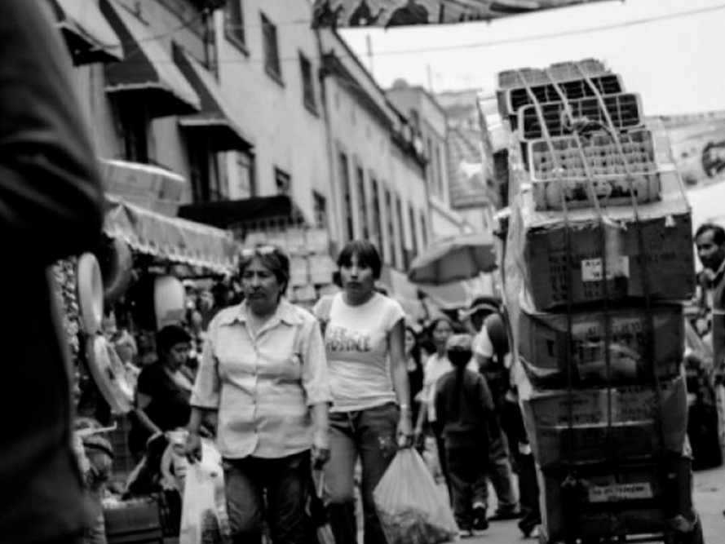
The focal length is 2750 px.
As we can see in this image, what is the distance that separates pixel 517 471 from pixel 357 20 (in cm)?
834

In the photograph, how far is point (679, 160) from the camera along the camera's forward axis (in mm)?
43934

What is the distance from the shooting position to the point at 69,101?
12.8 feet

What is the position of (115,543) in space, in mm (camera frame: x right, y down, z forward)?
(-1472, 1617, 16394)

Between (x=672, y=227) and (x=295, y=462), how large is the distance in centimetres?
214

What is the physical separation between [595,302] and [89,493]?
12.1 feet

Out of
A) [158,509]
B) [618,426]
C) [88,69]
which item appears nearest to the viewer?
[618,426]

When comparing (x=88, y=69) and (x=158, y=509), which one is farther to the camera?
(x=88, y=69)

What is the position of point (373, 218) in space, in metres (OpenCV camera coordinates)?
(0.24, -1.22, 63.55)

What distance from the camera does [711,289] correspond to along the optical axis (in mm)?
19918

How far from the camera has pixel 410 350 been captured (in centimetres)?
3318

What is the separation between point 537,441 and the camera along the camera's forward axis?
42.9ft

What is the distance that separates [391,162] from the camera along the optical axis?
70849mm

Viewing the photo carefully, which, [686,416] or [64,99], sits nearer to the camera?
[64,99]

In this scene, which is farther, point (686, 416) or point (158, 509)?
point (158, 509)

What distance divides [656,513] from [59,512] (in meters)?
9.62

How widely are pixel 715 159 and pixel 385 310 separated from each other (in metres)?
29.6

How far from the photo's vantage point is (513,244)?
13.4m

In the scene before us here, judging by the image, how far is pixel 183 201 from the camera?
35.1 meters

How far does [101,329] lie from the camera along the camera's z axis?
17923mm

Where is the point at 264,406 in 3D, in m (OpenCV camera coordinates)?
(-0.47, 0.64, 13.10)

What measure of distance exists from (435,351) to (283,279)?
16.3 metres

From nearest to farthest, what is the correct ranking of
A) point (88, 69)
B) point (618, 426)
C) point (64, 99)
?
point (64, 99) → point (618, 426) → point (88, 69)
